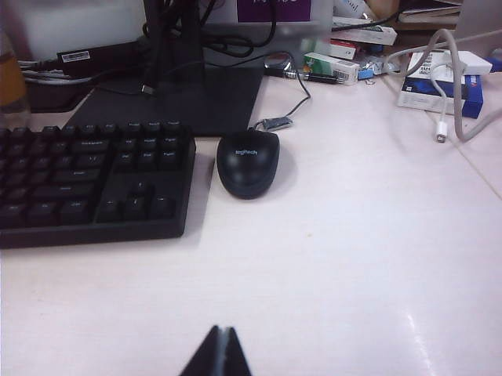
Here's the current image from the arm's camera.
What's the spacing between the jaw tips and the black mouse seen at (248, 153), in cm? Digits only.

24.5

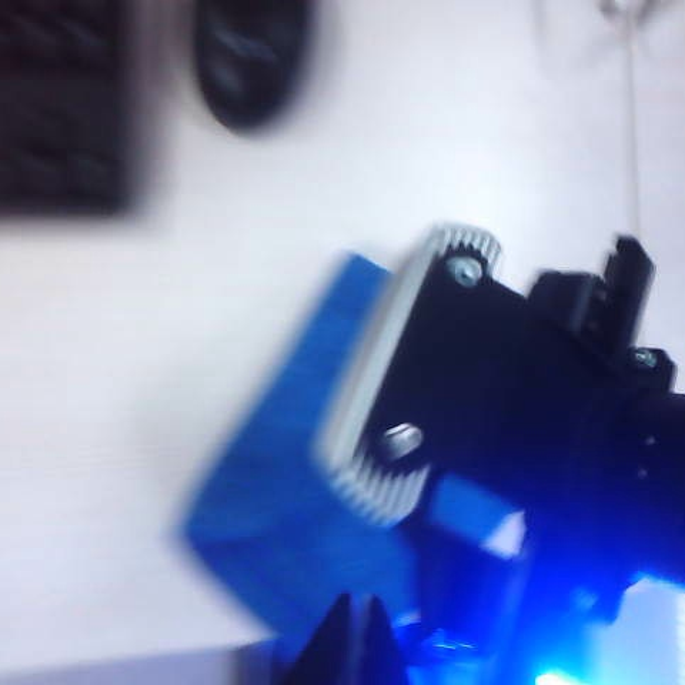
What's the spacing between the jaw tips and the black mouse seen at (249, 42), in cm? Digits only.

28.4

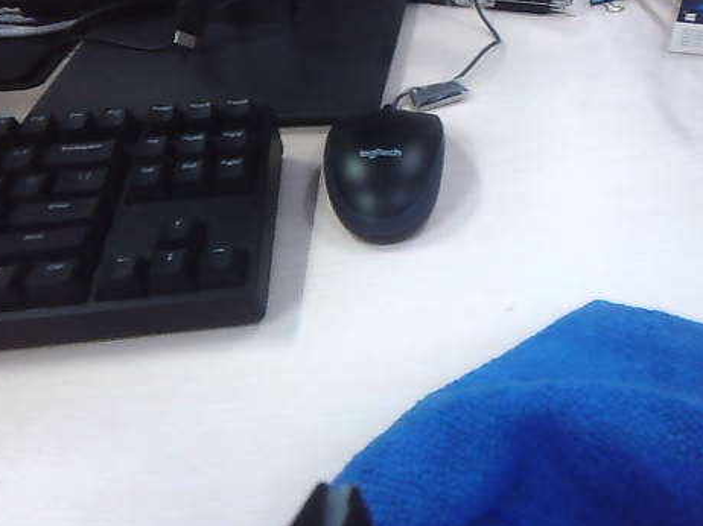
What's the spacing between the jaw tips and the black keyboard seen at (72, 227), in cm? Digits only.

24.6

